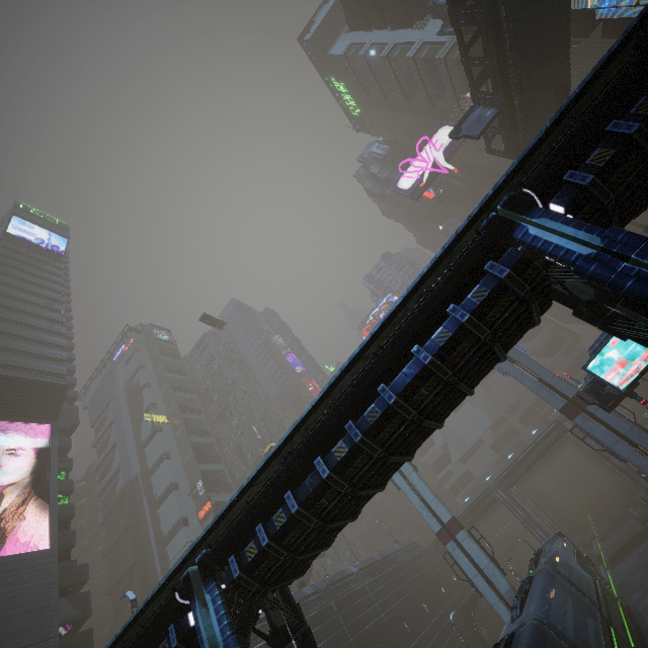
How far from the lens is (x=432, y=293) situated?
8289 millimetres

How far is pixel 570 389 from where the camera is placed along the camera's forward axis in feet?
81.5

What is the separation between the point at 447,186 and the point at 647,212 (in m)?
38.6

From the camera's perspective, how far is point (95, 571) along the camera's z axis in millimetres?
79562

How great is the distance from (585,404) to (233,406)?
6648cm

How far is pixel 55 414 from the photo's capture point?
124ft

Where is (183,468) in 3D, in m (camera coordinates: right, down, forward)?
(-24.24, 24.94, 56.00)

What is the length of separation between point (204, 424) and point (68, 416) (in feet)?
82.3

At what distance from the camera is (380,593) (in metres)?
33.6

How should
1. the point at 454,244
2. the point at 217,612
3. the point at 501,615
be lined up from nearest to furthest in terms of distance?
1. the point at 454,244
2. the point at 217,612
3. the point at 501,615

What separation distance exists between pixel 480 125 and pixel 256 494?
28.2 meters

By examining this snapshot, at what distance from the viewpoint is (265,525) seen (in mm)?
9195

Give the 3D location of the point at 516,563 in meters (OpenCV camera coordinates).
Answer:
(40.03, 49.70, 67.25)

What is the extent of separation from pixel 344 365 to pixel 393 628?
3689 centimetres

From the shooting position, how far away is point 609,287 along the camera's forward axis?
6457 mm

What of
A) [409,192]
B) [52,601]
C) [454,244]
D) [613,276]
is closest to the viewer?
[613,276]

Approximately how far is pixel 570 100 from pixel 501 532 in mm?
96360

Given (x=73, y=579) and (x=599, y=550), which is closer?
(x=73, y=579)

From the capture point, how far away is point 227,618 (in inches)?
357

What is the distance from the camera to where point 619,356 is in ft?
39.9

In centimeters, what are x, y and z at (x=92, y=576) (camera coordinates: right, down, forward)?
(-5650, 6169, 7912)

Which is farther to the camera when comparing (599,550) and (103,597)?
(103,597)
